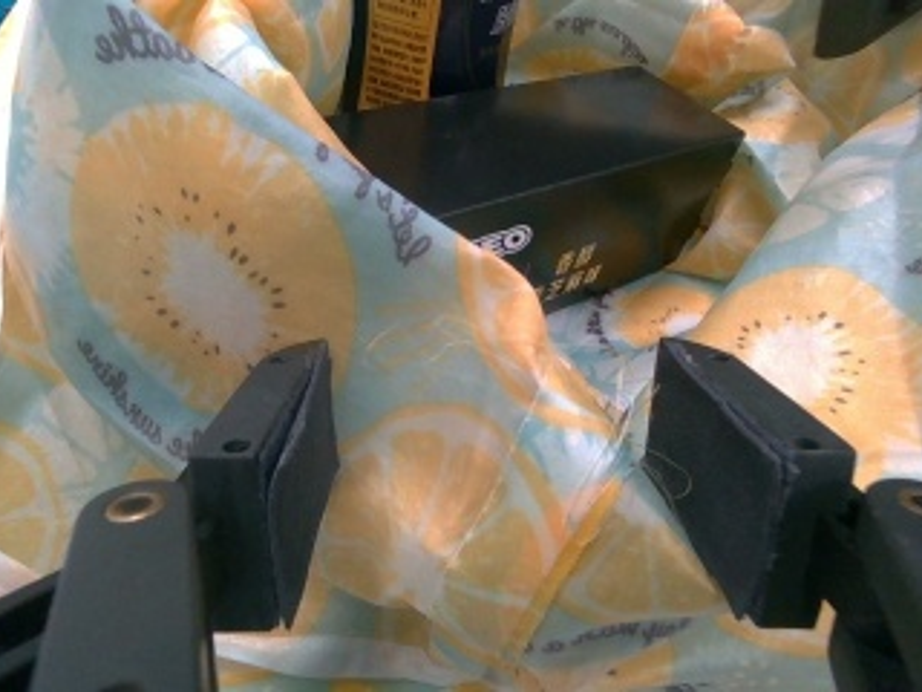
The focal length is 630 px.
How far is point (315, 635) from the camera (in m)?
0.11
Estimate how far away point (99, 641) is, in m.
0.05
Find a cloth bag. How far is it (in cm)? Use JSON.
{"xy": [159, 234], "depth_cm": 9.4}
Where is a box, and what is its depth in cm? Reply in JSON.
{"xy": [569, 165], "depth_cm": 16.8}
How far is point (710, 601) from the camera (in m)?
0.09
